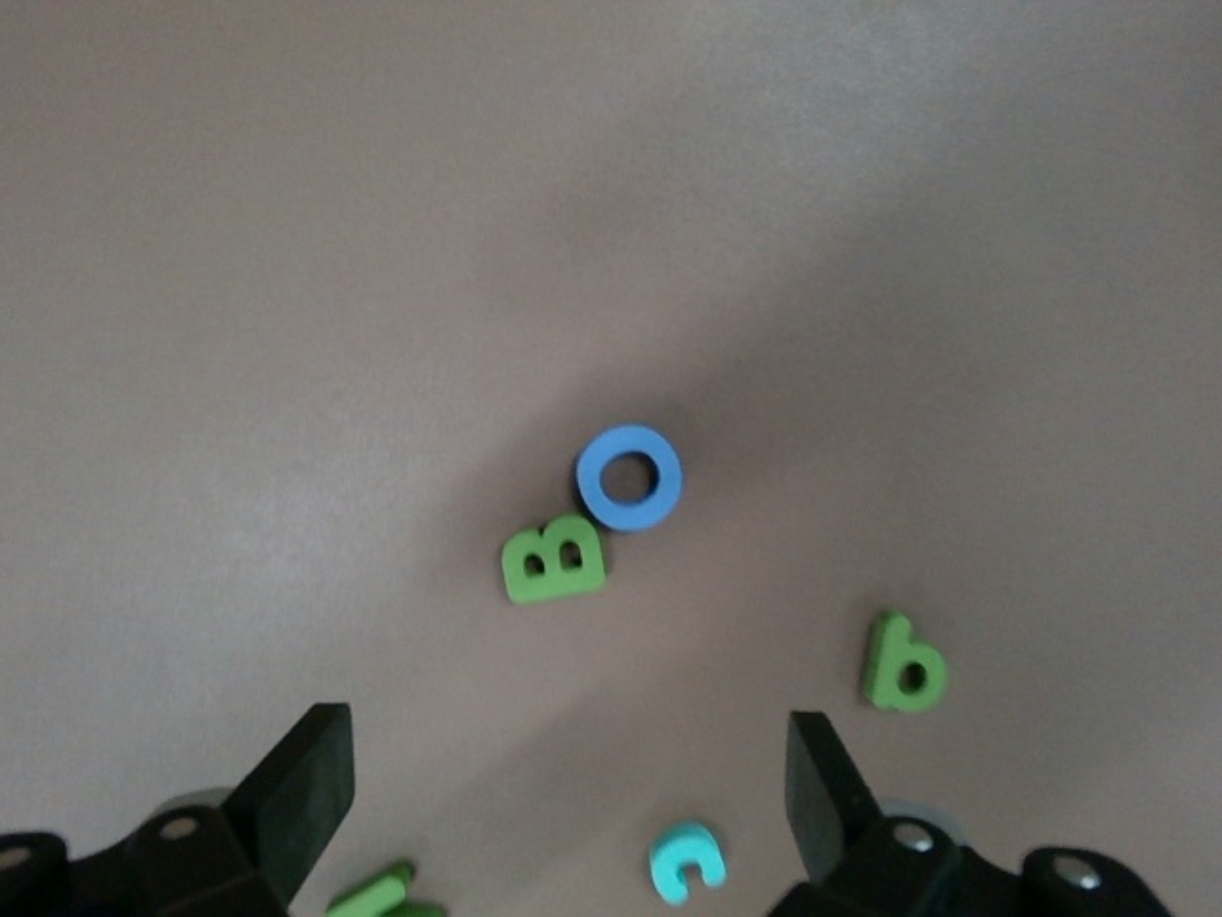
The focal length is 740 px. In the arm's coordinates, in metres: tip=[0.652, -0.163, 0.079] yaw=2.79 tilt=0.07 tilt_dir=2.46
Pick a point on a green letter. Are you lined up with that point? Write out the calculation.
Green letter: at (537, 568)
Where the gripper would land: (569, 627)
Gap right in the image ≈ -0.010 m
Gap up in the image ≈ 0.022 m
Image right, in the arm's axes = (cos(yaw), sin(yaw)) = (cos(2.79), sin(2.79)) = (-0.939, 0.344)
Image up, in the arm's axes = (-sin(yaw), cos(yaw)) = (-0.344, -0.939)
Move = gap right × image right + gap up × image up = -0.010 × (-0.939, 0.344) + 0.022 × (-0.344, -0.939) = (0.002, -0.024) m
Target = tip + move = (0.652, -0.163) + (0.002, -0.024) = (0.654, -0.187) m
Distance to move = √(0.002² + (-0.024)²) = 0.024 m
Lined up (within 0.02 m)? 0.024 ≥ 0.02, so no
